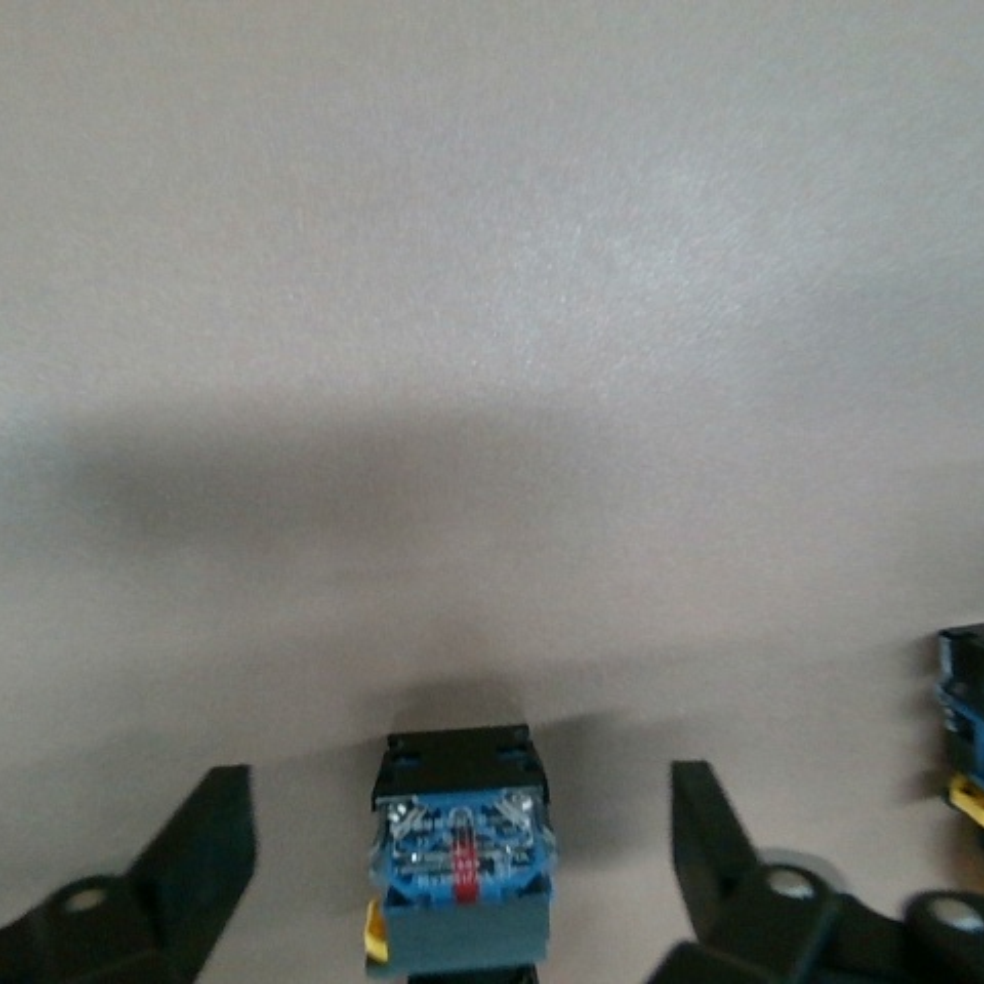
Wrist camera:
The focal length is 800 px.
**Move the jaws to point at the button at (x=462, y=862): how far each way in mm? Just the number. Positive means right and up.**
[1, -8]

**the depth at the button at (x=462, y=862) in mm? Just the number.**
150

